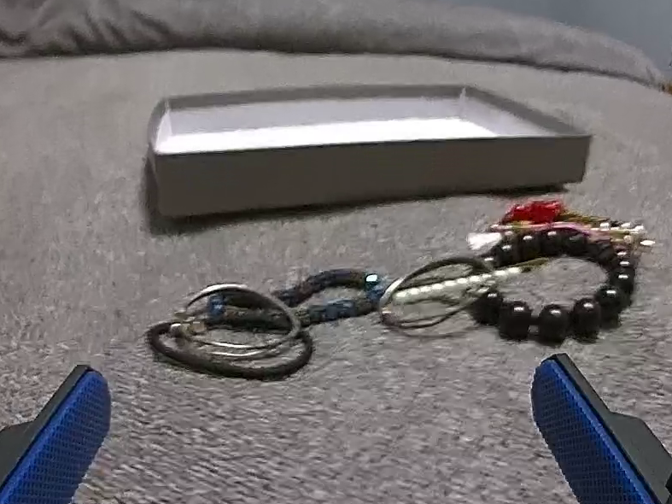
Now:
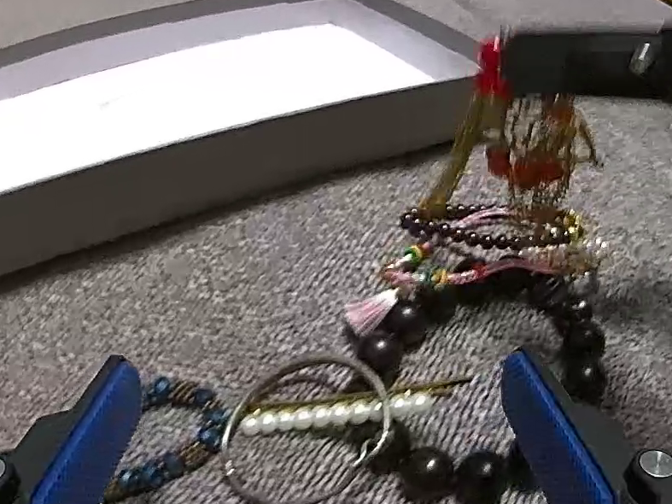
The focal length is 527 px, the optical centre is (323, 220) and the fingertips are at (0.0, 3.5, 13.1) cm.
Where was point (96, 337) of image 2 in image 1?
[294, 251]
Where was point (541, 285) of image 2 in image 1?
[597, 248]
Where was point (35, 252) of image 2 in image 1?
[251, 199]
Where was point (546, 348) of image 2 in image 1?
[598, 279]
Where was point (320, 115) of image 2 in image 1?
[455, 145]
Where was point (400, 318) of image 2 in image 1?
[503, 250]
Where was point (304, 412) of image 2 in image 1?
[437, 285]
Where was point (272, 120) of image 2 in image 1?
[424, 141]
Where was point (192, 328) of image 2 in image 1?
[363, 251]
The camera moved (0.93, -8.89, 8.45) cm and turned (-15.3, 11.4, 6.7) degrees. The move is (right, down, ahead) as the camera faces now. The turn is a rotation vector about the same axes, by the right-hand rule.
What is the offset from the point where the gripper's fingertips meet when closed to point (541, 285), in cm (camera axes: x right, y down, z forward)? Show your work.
Same point in image 1: (597, 248)
Lens distortion: large, but it has little effect on this depth
With the camera's turn undone = (597, 248) rotated by (15.3, -11.4, -6.7) degrees = (473, 84)
Parallax in y = 84 − 285 = -201 px
Pixels from centre = 84 − 220 = -136 px
Depth = (focal length × move down − pixels from centre × move ahead) / parallax = (527 × (-8.89) − (-136) × 8.45) / (-201) = (-4685.03 − (-1149.2)) / (-201) = -3535.83 / (-201) = 17.6 cm
Right of the camera ≈ 7.8 cm
Down from the camera ≈ 2.3 cm
From the fingertips = (right, down, depth) − fingertips = (7.8, 2.3, 17.6) − (0.0, 3.5, 13.1) = (7.8, -1.2, 4.5) cm
Is that point where the fingertips would close? no
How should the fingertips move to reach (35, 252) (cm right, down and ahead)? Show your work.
Same point in image 1: (251, 199)
Lens distortion: large, but it has little effect on this depth
With the camera's turn undone = (251, 199) rotated by (15.3, -11.4, -6.7) degrees = (122, 64)
Parallax in y = 64 − 252 = -188 px
Pixels from centre = 64 − 220 = -156 px
Depth = (focal length × move down − pixels from centre × move ahead) / parallax = (527 × (-8.89) − (-156) × 8.45) / (-188) = (-4685.03 − (-1318.2)) / (-188) = -3366.83 / (-188) = 17.9 cm
Right of the camera ≈ -11.0 cm
Down from the camera ≈ 1.2 cm
From the fingertips = (right, down, depth) − fingertips = (-11.0, 1.2, 17.9) − (0.0, 3.5, 13.1) = (-11.0, -2.3, 4.8) cm
Is that point where the fingertips would close? no
